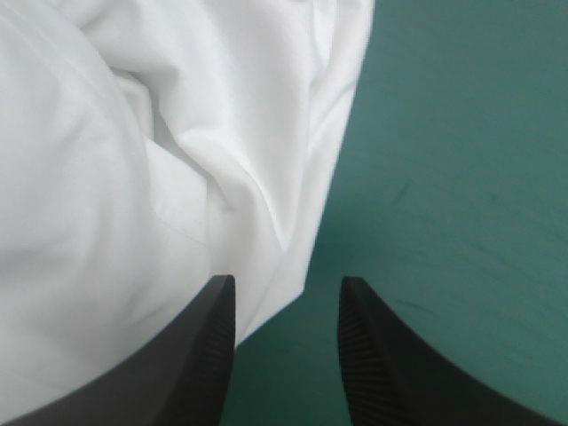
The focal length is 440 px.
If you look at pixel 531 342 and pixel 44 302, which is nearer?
pixel 44 302

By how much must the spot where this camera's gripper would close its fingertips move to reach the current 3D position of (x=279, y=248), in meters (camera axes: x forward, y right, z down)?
(0.040, -0.003, -0.011)

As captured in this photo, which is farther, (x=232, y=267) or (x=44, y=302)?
(x=232, y=267)

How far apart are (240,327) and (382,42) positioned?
12.0 centimetres

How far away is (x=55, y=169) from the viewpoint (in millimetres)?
117

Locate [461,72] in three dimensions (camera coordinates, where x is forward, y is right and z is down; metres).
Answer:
(0.172, 0.070, -0.047)

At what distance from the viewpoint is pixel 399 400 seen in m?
0.067

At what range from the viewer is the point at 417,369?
76 millimetres

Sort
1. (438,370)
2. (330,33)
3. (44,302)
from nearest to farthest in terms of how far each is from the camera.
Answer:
(438,370) → (44,302) → (330,33)

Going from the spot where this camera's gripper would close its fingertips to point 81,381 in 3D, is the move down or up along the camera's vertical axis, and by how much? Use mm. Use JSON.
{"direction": "down", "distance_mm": 27}

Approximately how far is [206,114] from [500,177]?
11.7cm

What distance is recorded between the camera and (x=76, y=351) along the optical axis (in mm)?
135

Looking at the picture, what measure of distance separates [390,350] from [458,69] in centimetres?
12.7

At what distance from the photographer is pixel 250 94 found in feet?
0.522

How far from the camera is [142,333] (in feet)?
0.496

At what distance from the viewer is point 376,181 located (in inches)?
6.82

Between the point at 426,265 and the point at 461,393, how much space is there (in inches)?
4.43

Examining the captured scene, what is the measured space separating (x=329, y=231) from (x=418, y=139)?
0.050 meters

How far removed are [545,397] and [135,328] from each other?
0.168 metres

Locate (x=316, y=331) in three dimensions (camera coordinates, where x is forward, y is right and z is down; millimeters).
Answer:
(177, 13, 56)

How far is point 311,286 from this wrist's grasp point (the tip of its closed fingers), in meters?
0.054

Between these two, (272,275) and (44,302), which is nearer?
(44,302)

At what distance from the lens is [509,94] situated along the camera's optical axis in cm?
17.4

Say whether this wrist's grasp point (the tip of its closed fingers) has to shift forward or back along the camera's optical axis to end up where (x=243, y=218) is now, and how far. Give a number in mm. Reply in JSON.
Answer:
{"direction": "forward", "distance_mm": 39}

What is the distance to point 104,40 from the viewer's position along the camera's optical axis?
0.477 feet

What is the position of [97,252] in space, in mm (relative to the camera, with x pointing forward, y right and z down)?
(130, -55, 18)

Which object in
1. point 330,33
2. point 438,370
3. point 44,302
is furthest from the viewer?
point 330,33
